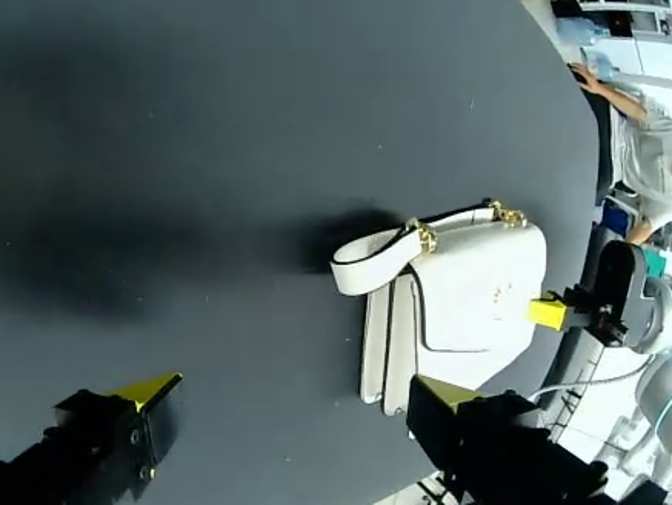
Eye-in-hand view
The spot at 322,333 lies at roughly 21.4 centimetres from the camera.
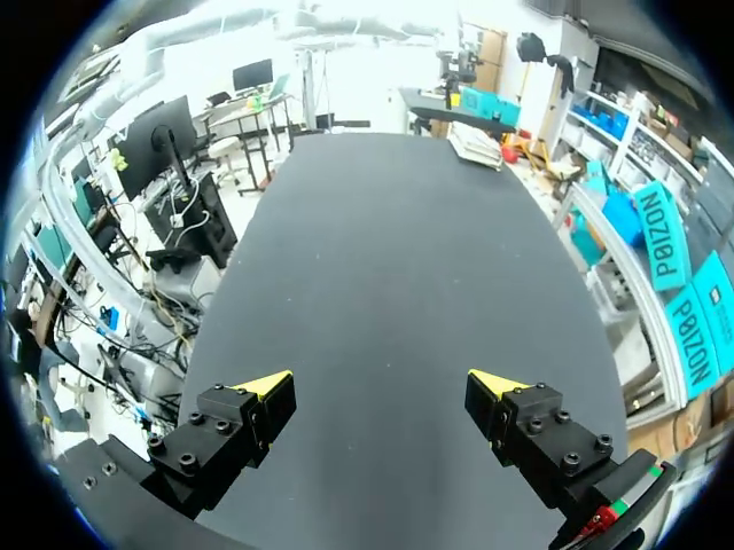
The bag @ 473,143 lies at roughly 57.8 centimetres from the camera.
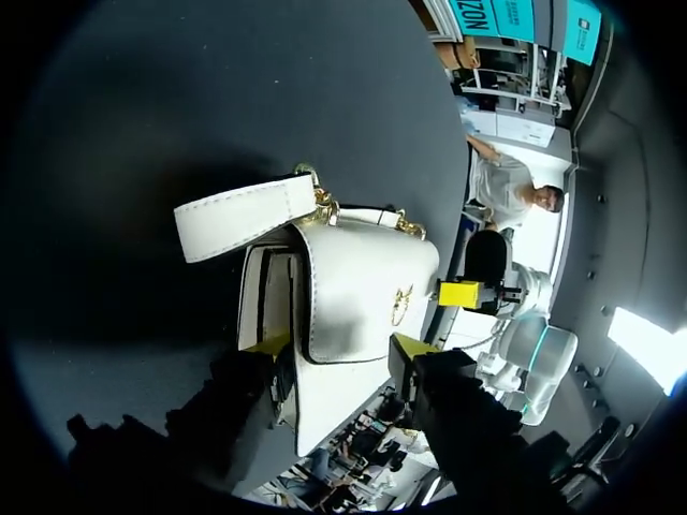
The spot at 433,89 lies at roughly 25.7 centimetres from the camera.
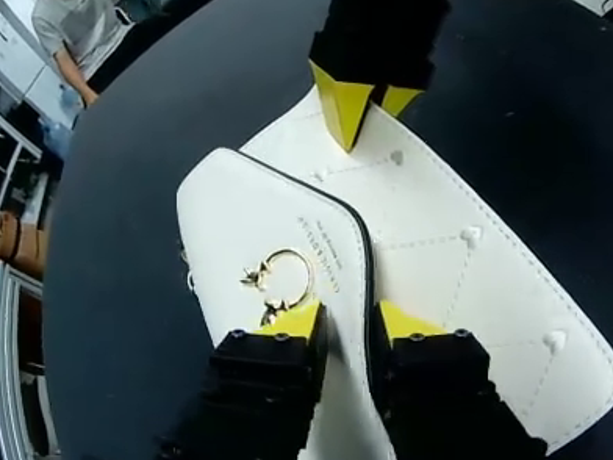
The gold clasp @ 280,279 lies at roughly 13.6 centimetres from the camera.
